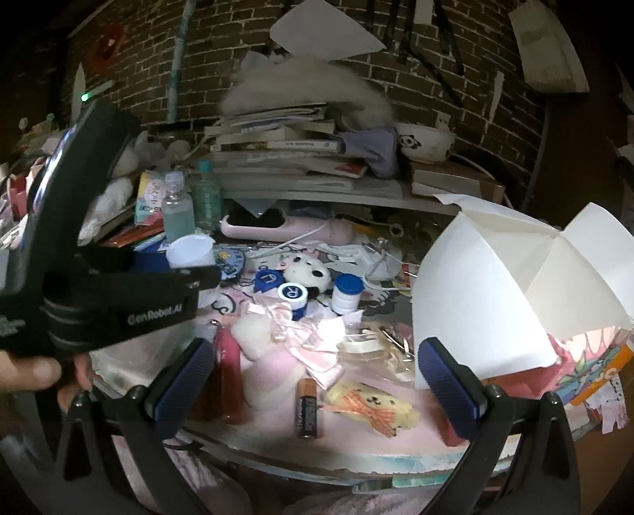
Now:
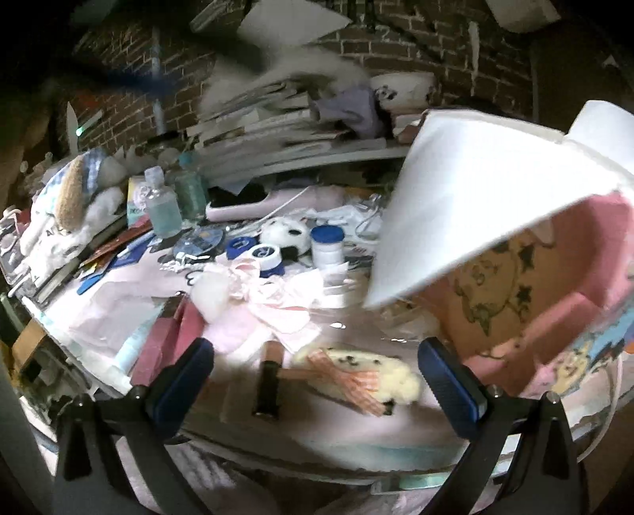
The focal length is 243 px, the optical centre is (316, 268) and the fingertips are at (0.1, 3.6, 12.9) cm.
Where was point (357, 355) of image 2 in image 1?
[378, 396]
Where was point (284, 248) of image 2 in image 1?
[308, 288]
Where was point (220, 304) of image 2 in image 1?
[264, 344]
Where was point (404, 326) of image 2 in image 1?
[405, 372]
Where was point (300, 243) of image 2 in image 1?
[321, 284]
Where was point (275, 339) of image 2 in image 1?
[310, 376]
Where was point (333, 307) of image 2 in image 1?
[354, 352]
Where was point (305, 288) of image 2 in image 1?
[331, 334]
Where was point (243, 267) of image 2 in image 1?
[279, 308]
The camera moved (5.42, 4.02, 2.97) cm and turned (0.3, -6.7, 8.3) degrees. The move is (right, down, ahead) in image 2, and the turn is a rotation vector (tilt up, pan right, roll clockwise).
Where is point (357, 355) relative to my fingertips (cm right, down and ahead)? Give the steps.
Match in image 1: (378, 396)
Lens distortion: too large to triangulate
Depth by eye ≈ 11.5 cm
Right of the camera ≈ 2.0 cm
Down from the camera ≈ 4.4 cm
From the fingertips = (right, down, depth) - fingertips = (2.0, 4.4, 11.5) - (0.1, 3.6, 12.9) = (1.9, 0.8, -1.4) cm
Is that point where the fingertips would close? yes
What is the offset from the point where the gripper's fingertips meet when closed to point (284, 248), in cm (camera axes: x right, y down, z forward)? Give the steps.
Match in image 1: (308, 288)
Lens distortion: small
Corrected for the turn = (308, 288) rotated by (-0.3, 6.7, -8.3) degrees = (339, 288)
Shift in x = 339 - 284 = 55 px
Pixels from centre = 339 - 316 = 23 px
Depth = (focal length × move right - pixels from centre × move ahead) / shift = (243 × 5.42 - 23 × 2.97) / 55 = (1317.06 - 68.31) / 55 = 1248.75 / 55 = 22.7 cm
Right of the camera = (x - centre x) × depth / focal length = (284 - 316) × 22.7 / 243 = -3.0 cm
Down from the camera = (y - centre y) × depth / focal length = (248 - 268) × 22.7 / 243 = -1.9 cm
From the fingertips = (right, down, depth) - fingertips = (-3.0, -1.9, 22.7) - (0.1, 3.6, 12.9) = (-3.1, -5.5, 9.8) cm
Is that point where the fingertips would close? no
